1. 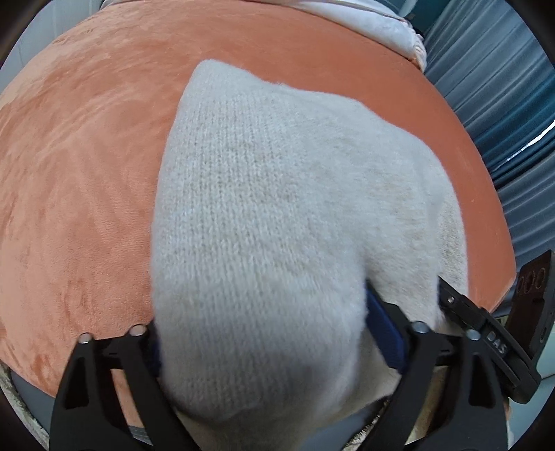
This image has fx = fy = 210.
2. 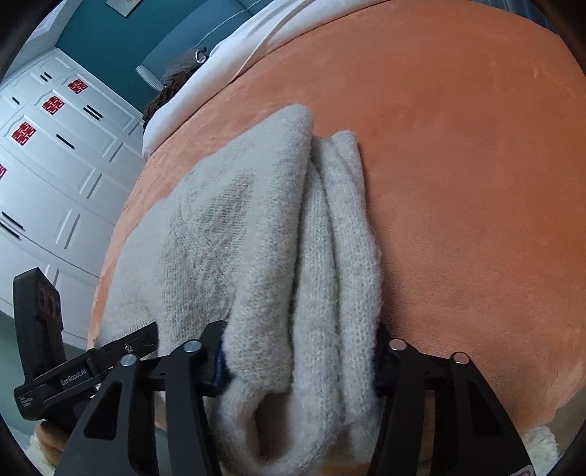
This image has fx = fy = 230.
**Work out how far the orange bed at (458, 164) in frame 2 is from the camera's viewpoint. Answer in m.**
0.12

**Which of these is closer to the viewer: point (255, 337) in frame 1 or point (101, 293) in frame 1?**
point (255, 337) in frame 1

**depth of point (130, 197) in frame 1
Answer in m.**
0.14

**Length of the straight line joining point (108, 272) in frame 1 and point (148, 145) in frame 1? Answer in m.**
0.11

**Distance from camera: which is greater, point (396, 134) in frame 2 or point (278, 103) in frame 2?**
point (278, 103) in frame 2

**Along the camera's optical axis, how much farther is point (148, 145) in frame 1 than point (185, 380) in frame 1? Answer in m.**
0.10

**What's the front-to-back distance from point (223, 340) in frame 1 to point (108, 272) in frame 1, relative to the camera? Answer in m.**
0.05

